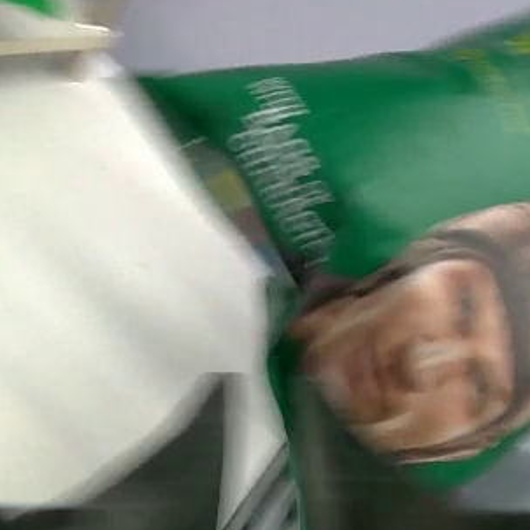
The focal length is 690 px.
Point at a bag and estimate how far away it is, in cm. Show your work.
Position in the image: (451, 183)
Opposite edges: (410, 53), (508, 443)
Size in the image = sqrt((508 - 410)**2 + (443 - 53)**2) = 402 px
Physical size ~ 13.0 cm
Depth = focal length * physical size / size in the image = 690 * 13.0 / 402 = 22.3 cm
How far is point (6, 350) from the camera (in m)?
0.446
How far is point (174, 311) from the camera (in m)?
0.577
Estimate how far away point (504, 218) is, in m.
0.209
